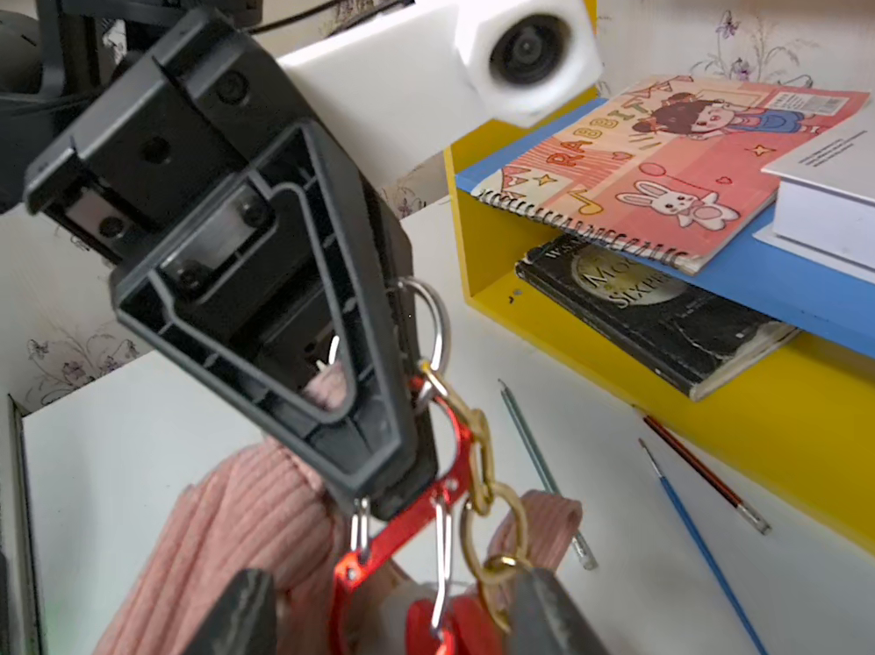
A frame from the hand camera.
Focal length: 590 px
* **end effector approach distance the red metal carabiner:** 0.9 centimeters
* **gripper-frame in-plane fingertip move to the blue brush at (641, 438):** 19.4 centimeters right, 22.2 centimeters down
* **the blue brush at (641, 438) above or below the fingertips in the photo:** above
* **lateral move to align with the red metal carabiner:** 0.5 centimeters left
